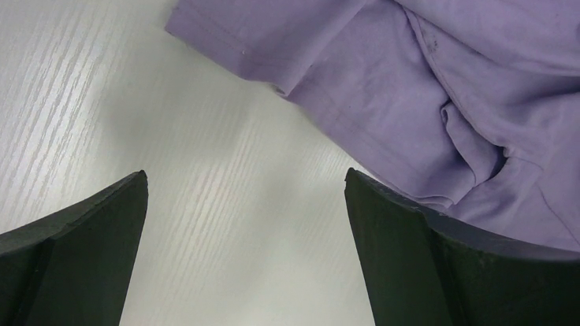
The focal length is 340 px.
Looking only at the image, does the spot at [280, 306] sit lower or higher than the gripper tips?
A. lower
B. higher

A. lower

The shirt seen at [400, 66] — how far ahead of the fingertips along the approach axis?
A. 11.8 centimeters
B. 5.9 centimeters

A. 11.8 centimeters

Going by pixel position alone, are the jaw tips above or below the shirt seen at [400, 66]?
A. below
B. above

A. below

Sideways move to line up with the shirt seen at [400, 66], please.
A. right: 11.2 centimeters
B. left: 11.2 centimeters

A. right: 11.2 centimeters

